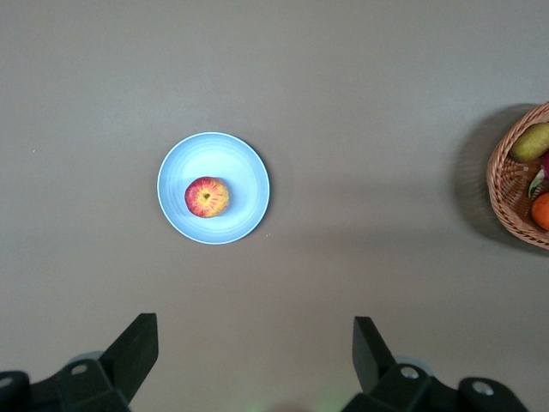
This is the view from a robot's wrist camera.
### For a two-finger grasp, how wide is the blue plate at (x=212, y=154)? (Unit: mm) Leave out the unit.
199

### Quick check: width of the apple at (x=207, y=195)? (Unit: mm) Leave out the unit.
72

### I'd like the distance from the camera to the basket at (x=509, y=178). (Unit: mm) Leave out the unit.
583

### Kindly provide the distance between the basket at (x=509, y=178) and the blue plate at (x=212, y=154). (Unit: mm) Leave out the unit.
530

### camera to the blue plate at (x=212, y=154) distance pls
(Unit: mm) Leave out the unit.
595

